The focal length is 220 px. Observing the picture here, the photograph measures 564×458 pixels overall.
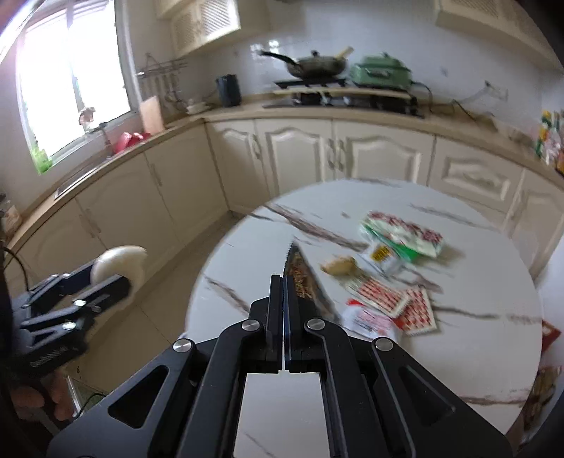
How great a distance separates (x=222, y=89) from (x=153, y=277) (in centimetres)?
126.4

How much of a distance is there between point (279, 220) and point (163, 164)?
0.943m

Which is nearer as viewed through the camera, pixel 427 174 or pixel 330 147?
pixel 427 174

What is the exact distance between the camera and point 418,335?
0.608ft

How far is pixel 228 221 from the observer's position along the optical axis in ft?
5.074

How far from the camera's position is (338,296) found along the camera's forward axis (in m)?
0.249

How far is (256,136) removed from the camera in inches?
40.45

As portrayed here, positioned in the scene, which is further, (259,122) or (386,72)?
(259,122)

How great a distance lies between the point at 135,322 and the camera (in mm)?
913

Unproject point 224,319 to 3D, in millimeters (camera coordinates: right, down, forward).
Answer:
(-66, 112, 243)

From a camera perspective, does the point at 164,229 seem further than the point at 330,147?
Yes

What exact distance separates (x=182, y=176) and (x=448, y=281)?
49.51 inches

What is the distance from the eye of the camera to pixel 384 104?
2.656 feet

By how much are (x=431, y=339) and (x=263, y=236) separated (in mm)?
289

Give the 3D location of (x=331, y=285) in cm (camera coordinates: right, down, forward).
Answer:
(6.6, 7.3, 26.3)

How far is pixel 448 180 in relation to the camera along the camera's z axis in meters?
0.620

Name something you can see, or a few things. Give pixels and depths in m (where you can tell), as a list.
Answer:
- dark foil wrapper (303,278)
- bun (120,267)
- green-and-white packet (402,234): 0.290 m
- small brown scrap (340,265): 0.265 m

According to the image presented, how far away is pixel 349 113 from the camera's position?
0.711m
